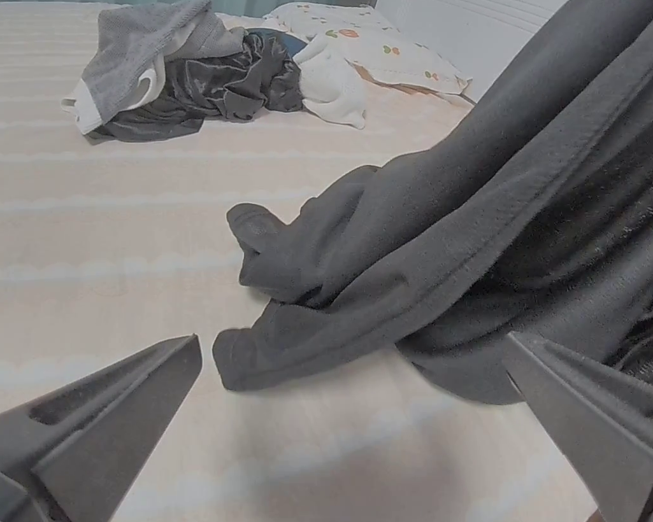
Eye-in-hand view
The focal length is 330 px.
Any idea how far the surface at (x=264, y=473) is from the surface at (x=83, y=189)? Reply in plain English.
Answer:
Close to 27.7 cm.
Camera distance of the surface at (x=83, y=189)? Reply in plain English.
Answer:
Roughly 26.7 cm.
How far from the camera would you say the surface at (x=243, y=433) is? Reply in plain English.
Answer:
I'd estimate 18.4 cm.
